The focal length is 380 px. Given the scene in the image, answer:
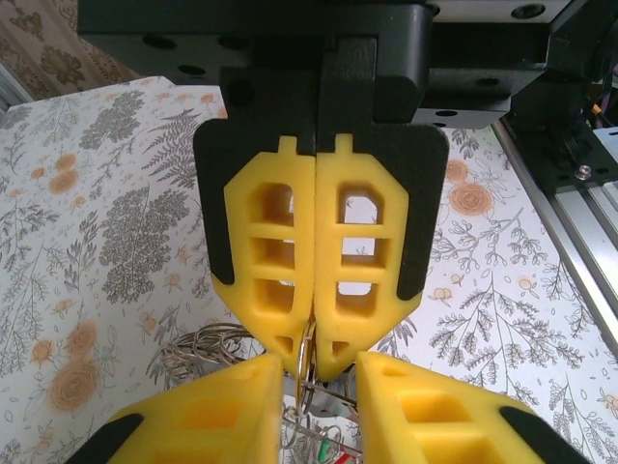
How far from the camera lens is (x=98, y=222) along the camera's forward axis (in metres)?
0.436

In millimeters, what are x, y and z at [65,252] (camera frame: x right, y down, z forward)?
(-277, 23, 418)

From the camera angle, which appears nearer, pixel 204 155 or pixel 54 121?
pixel 204 155

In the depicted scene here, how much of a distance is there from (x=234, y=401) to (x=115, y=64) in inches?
28.93

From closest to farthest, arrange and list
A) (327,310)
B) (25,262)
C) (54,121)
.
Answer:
1. (327,310)
2. (25,262)
3. (54,121)

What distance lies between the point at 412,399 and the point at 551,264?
1.002 ft

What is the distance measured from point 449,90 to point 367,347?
7.4 cm

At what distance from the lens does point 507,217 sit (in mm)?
348

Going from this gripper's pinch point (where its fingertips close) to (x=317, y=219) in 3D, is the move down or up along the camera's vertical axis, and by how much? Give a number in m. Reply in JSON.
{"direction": "up", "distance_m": 0.037}

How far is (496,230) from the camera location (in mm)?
342

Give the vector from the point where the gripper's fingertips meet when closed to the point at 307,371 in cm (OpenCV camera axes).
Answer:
(-0.3, 0.3, 0.6)

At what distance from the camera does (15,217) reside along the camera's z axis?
467 mm

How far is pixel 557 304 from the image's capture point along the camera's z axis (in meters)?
0.296

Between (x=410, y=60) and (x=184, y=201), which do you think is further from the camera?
(x=184, y=201)

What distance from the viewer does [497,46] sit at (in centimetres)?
8.6

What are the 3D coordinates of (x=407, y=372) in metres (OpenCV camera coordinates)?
(0.020, 0.029, 0.078)

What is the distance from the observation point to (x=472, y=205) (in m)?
0.362

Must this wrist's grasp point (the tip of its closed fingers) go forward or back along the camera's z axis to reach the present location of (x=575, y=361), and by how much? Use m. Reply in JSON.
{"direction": "forward", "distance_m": 0.177}

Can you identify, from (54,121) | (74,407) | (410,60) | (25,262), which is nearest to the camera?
(410,60)

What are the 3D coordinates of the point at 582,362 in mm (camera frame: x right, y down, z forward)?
(196, 94, 269)

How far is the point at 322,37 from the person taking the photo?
0.073 m

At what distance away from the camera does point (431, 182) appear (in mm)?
77

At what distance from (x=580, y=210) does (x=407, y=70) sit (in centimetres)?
35.4

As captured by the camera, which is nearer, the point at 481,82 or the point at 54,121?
the point at 481,82

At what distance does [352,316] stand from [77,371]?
0.342 meters

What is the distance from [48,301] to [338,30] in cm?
43.2

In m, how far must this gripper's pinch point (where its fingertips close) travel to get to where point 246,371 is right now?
0.021
